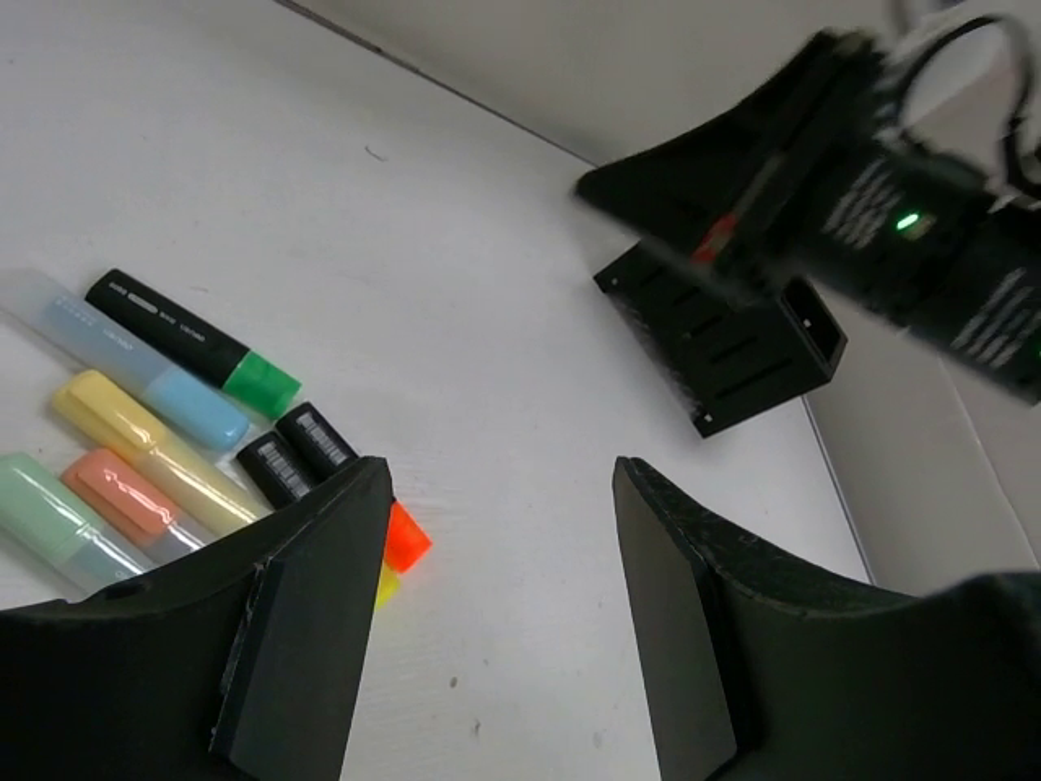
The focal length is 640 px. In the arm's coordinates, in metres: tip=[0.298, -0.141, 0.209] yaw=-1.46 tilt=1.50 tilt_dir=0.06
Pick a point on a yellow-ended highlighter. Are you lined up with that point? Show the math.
Yellow-ended highlighter: at (91, 402)
Where the gripper would land if lowered vertically: (231, 636)
Error right in the image ≈ -0.086 m
Error up in the image ≈ 0.081 m
Image right, in the arm's axes = (cos(yaw), sin(yaw)) = (cos(-1.46), sin(-1.46)) = (0.111, -0.994)
Image up, in the arm's axes = (-sin(yaw), cos(yaw)) = (0.994, 0.111)
Move = error right × image right + error up × image up = -0.086 × (0.111, -0.994) + 0.081 × (0.994, 0.111) = (0.071, 0.094) m
Goal = tip + move = (0.298, -0.141) + (0.071, 0.094) = (0.369, -0.047) m
Distance to move = √(0.071² + 0.094²) = 0.118 m
Lined up (within 0.02 m)? 0.118 ≥ 0.02, so no
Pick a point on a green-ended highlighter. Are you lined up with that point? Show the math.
Green-ended highlighter: at (215, 357)
Where the gripper would land if lowered vertically: (231, 636)
Error right in the image ≈ -0.044 m
Error up in the image ≈ 0.125 m
Image right, in the arm's axes = (cos(yaw), sin(yaw)) = (cos(-1.46), sin(-1.46)) = (0.111, -0.994)
Image up, in the arm's axes = (-sin(yaw), cos(yaw)) = (0.994, 0.111)
Move = error right × image right + error up × image up = -0.044 × (0.111, -0.994) + 0.125 × (0.994, 0.111) = (0.119, 0.058) m
Goal = tip + move = (0.298, -0.141) + (0.119, 0.058) = (0.417, -0.083) m
Distance to move = √(0.119² + 0.058²) = 0.132 m
Lined up (within 0.02 m)? 0.132 ≥ 0.02, so no
